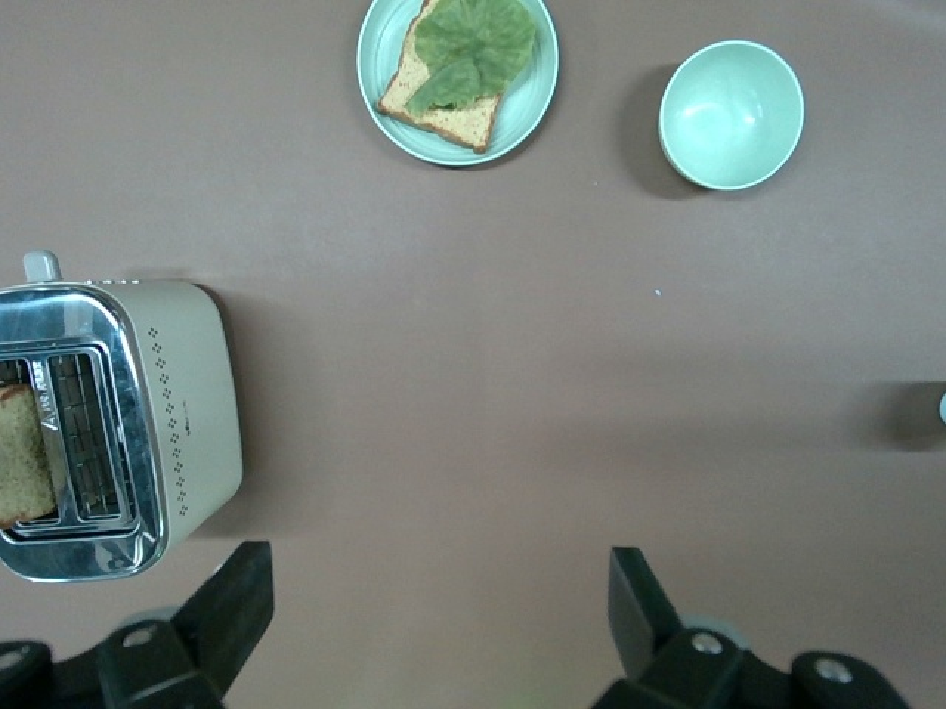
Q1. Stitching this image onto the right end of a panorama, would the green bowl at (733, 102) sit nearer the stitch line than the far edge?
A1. No

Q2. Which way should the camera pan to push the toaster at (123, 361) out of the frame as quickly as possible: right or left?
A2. Right

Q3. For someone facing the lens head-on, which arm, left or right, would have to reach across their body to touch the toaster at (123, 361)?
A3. Left

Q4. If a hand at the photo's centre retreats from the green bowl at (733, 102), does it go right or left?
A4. Left

